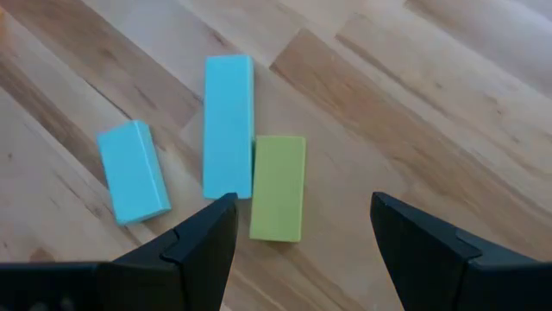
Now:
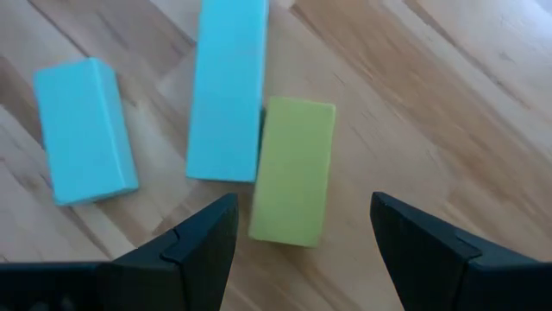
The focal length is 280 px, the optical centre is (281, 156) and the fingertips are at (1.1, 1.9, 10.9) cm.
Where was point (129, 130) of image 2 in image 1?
[162, 168]
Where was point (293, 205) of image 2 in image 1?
[279, 211]
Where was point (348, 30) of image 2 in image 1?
[314, 79]
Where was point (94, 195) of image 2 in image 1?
[141, 216]
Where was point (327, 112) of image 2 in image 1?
[298, 143]
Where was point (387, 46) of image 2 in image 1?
[345, 88]
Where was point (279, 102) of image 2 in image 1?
[263, 139]
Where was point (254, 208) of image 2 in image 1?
[252, 217]
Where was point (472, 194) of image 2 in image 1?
[421, 194]
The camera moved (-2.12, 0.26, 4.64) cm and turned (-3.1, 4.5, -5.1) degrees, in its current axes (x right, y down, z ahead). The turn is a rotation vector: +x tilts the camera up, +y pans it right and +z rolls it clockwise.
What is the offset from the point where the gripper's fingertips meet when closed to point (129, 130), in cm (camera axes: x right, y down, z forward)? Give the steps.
Same point in image 1: (162, 168)
Lens distortion: small, but the point shifts too little to triangulate reliably
Estimated depth ≈ 13.6 cm
Right of the camera = (x - centre x) × depth / focal length = (129 - 281) × 13.6 / 280 = -7.4 cm
Down from the camera = (y - centre y) × depth / focal length = (130 - 156) × 13.6 / 280 = -1.3 cm
From the fingertips = (right, down, depth) - fingertips = (-7.4, -1.3, 13.6) - (1.1, 1.9, 10.9) = (-8.5, -3.2, 2.7) cm
Between the fingers? no
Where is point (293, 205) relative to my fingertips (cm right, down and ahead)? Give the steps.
Same point in image 1: (279, 211)
Lens distortion: small
Corrected for the turn = (279, 211) rotated by (3.1, -4.5, 5.1) degrees = (253, 194)
Parallax in x = 253 - 293 = -40 px
Pixels from centre = 253 - 281 = -28 px
Depth = (focal length × move right - pixels from centre × move ahead) / parallax = (280 × (-2.12) - (-28) × 4.64) / (-40) = (-593.6 - (-129.92)) / (-40) = -463.68 / (-40) = 11.6 cm
Right of the camera = (x - centre x) × depth / focal length = (293 - 281) × 11.6 / 280 = 0.5 cm
Down from the camera = (y - centre y) × depth / focal length = (205 - 156) × 11.6 / 280 = 2.0 cm
From the fingertips = (right, down, depth) - fingertips = (0.5, 2.0, 11.6) - (1.1, 1.9, 10.9) = (-0.6, 0.1, 0.7) cm
Between the fingers? maybe
